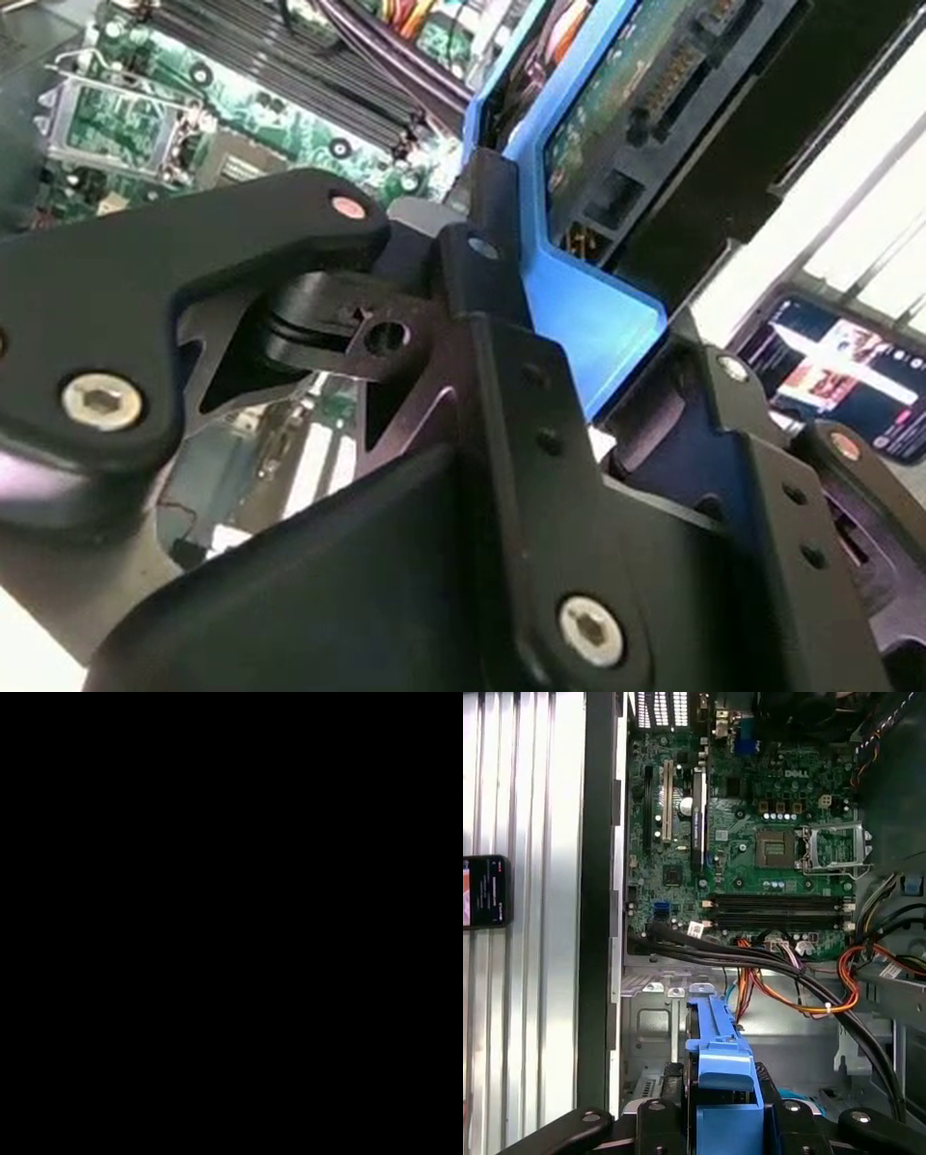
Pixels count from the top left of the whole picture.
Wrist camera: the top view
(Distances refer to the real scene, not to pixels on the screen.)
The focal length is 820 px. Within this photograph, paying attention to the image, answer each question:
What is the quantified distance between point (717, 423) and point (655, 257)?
0.035 meters

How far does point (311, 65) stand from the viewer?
38.3 cm

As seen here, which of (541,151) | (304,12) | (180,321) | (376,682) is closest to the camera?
(376,682)

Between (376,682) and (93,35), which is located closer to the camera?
(376,682)

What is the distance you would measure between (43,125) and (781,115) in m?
0.370

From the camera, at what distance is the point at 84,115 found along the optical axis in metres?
0.409

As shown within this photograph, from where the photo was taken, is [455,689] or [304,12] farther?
[304,12]

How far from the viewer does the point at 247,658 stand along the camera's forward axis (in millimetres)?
59

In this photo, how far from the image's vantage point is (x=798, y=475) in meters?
0.099

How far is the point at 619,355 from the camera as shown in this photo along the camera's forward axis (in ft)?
0.427

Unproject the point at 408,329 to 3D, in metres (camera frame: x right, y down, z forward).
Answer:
(-0.007, -0.002, 0.109)

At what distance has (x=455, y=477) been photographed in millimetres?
82

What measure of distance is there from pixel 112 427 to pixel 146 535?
0.012 m

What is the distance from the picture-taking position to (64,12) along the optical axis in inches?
15.39

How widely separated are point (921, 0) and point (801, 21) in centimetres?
1.6

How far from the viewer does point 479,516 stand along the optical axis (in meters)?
0.075

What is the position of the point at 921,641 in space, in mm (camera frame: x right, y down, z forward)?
(56, 36, 99)
